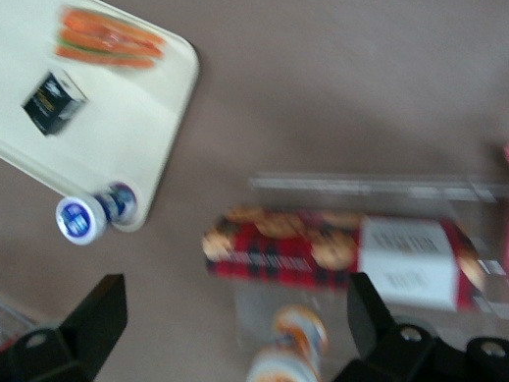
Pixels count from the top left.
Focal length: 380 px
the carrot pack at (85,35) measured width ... 6 cm
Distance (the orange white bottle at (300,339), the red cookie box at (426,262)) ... 12 cm
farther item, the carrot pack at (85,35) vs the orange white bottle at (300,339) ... The carrot pack
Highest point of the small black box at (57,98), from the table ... 3 cm
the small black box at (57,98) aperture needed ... 7 cm
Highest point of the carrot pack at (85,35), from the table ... 2 cm
